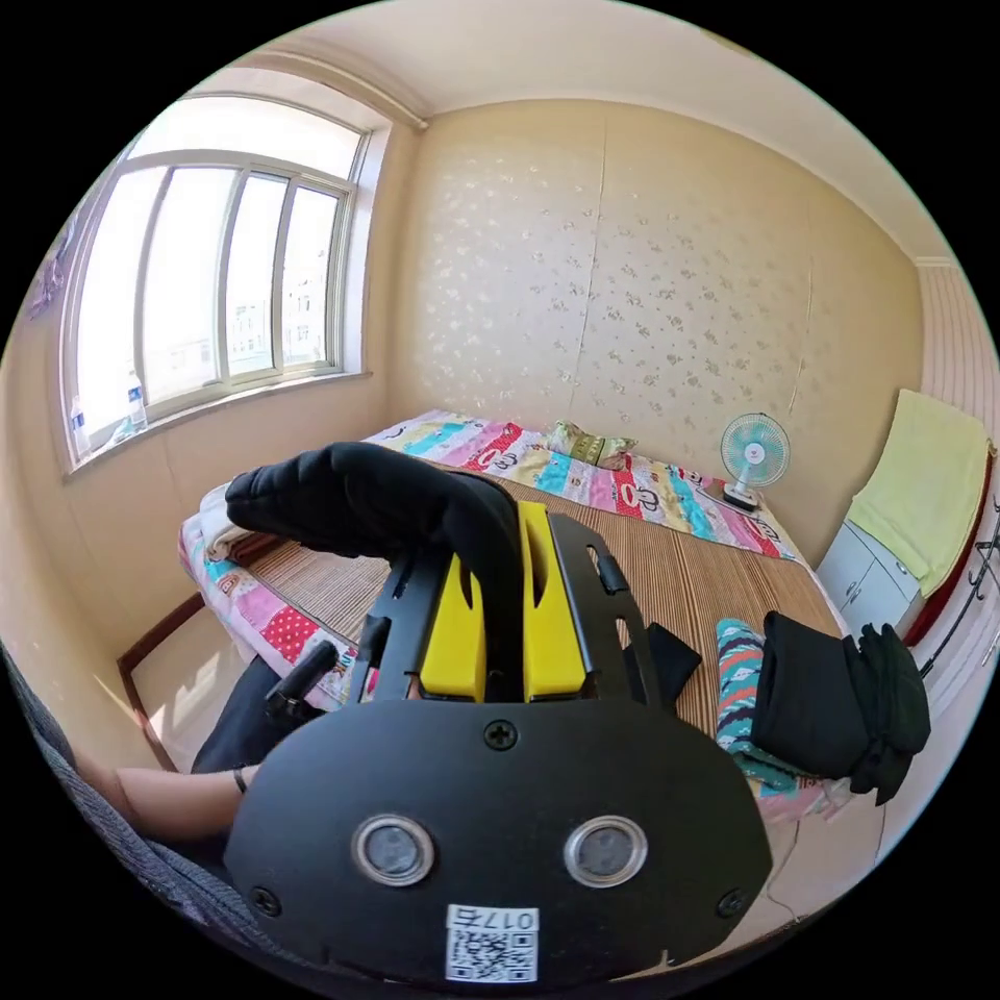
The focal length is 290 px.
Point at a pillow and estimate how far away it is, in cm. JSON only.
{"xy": [568, 439], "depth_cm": 184.8}
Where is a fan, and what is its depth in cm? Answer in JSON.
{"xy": [755, 449], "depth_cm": 137.3}
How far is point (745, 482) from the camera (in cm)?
153.3
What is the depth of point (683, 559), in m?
1.05
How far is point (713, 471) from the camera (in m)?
1.85
